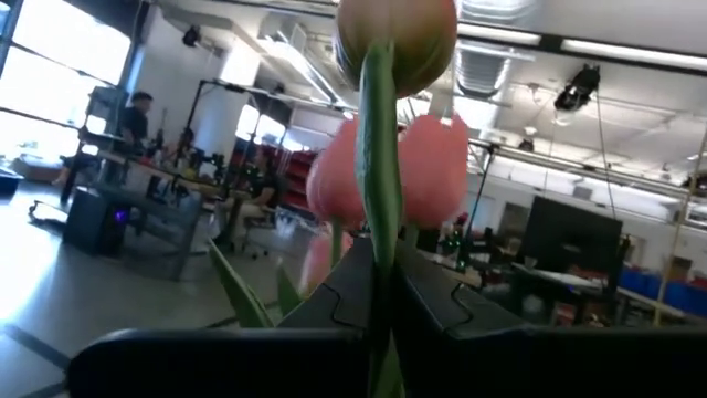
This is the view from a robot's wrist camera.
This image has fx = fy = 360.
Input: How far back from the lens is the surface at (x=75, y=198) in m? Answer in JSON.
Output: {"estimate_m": 3.0}
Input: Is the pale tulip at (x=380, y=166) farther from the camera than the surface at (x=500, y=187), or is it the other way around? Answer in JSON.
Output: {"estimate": "surface at (x=500, y=187)"}
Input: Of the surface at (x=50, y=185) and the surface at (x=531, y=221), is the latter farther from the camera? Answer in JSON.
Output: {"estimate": false}
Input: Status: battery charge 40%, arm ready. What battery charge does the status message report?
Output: The reported battery charge is 40%.
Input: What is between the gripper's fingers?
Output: The green stem of a tulip is between the gripper's fingers.
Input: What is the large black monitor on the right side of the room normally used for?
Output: It is normally used for displaying images and information from a computer.
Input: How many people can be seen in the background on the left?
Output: Two people
